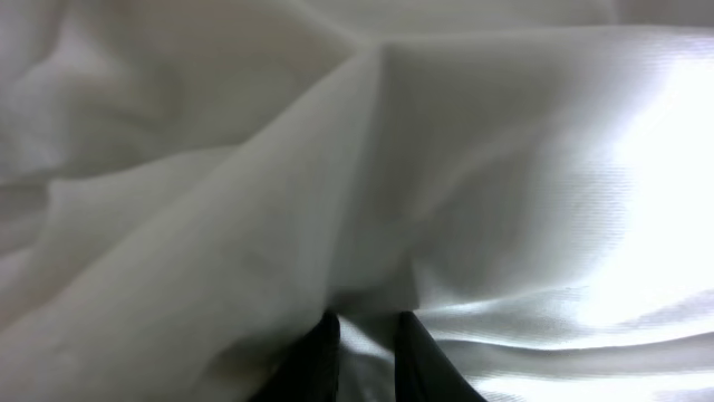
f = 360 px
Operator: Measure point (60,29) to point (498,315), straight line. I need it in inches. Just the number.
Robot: 5.1
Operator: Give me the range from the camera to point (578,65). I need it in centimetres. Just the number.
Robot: 8.8
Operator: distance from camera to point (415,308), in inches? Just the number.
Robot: 3.9
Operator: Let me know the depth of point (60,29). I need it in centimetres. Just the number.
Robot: 8.1
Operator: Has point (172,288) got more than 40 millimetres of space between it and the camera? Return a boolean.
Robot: True
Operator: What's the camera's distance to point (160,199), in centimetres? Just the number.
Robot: 8.7
